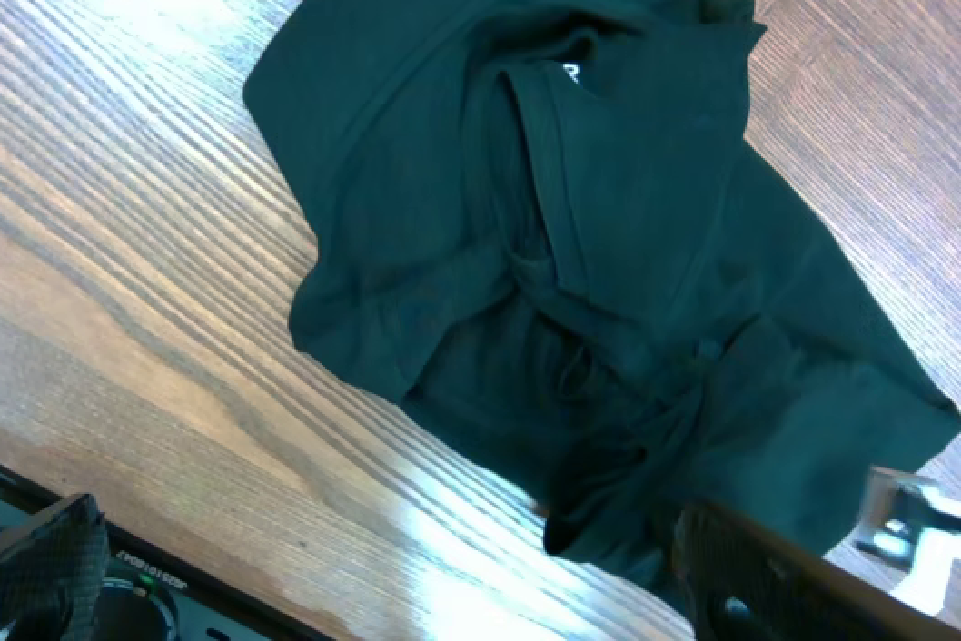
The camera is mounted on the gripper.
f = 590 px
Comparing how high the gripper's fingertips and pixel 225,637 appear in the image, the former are higher.
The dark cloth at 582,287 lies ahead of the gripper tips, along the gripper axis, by 19.4 cm.
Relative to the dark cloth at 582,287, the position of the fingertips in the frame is lower.
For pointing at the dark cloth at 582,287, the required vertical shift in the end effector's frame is down.
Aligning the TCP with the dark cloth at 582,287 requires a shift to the right.
